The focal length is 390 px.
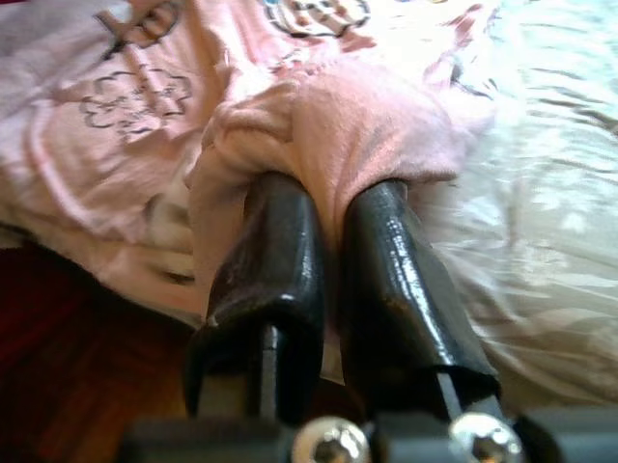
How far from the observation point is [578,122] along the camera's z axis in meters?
0.574

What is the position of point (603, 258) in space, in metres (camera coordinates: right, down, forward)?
(0.340, 0.034, 0.435)

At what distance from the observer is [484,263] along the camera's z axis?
42.7 cm

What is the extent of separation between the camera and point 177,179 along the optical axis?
0.446 metres

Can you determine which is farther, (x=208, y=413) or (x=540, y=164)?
(x=540, y=164)

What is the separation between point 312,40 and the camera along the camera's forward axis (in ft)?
1.994

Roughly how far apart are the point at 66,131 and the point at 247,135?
0.474 meters

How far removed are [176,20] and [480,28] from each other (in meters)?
0.549

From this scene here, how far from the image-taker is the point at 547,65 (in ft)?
2.182

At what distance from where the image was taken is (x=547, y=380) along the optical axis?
1.367 ft

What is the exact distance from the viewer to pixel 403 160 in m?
0.075

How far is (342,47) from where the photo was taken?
618 millimetres

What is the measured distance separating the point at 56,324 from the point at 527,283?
895mm

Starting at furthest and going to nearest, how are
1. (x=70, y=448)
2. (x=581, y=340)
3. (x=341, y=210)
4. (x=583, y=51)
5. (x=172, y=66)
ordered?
(x=70, y=448)
(x=583, y=51)
(x=172, y=66)
(x=581, y=340)
(x=341, y=210)

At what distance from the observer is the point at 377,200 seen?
0.206 feet

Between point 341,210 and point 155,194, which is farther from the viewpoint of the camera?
point 155,194

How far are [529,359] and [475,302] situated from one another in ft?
0.275

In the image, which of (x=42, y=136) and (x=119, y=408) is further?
(x=119, y=408)

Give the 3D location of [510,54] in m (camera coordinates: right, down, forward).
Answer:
(0.364, -0.307, 0.676)

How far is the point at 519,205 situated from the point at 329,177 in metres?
0.481

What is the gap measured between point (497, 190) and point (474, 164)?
1.84 inches

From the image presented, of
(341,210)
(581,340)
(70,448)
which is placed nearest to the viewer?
(341,210)

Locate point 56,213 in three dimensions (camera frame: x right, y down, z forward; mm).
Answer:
(-289, -16, 448)
